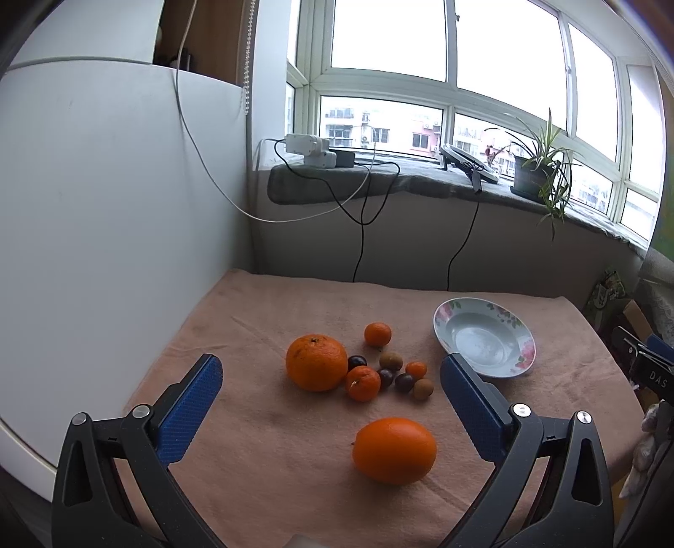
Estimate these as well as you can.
<question>In this image, which is closer: the smooth orange at [394, 450] or the small mandarin at [362, 382]? Answer in a sentence.</question>
<answer>It looks like the smooth orange is nearer.</answer>
<question>Depth comparison between the big bumpy orange at [316, 361] and the surface at [331, 242]: which is farther? Tell me briefly.</question>
<answer>the surface at [331, 242]</answer>
<question>Is the separation between the surface at [378, 465] and the camera under 300 mm? (yes/no)</question>
<answer>yes</answer>
<question>Compute the depth of the surface at [386, 444] in camera coordinates. Answer in millimeters. Tell me briefly.</question>
<answer>Estimated at 177 mm.</answer>
<question>Report the depth value at the surface at [258, 260]. Answer in millimeters. Answer in a sentence.</question>
<answer>The camera is 662 mm from the surface at [258, 260].</answer>
<question>distance from camera to the surface at [444, 228]? Answer in millimeters. Answer in a sentence.</question>
<answer>I'd say 563 mm.</answer>
<question>From the camera, how far is the surface at [360, 83]? Answer in millimeters. Tell me briefly.</question>
<answer>988 mm, roughly.</answer>
